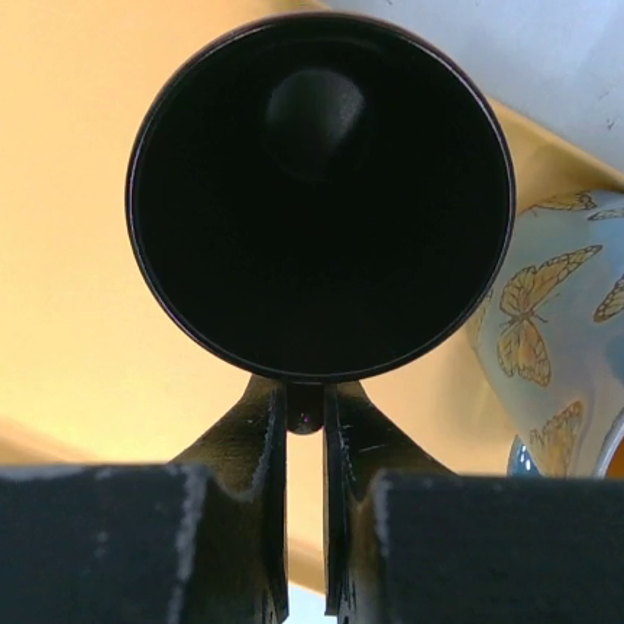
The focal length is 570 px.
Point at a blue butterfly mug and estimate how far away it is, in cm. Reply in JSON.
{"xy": [620, 330], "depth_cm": 12.1}
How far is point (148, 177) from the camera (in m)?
0.10
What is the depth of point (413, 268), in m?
0.13
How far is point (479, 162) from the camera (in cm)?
10.9
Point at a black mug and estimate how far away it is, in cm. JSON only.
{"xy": [322, 187], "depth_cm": 17.7}
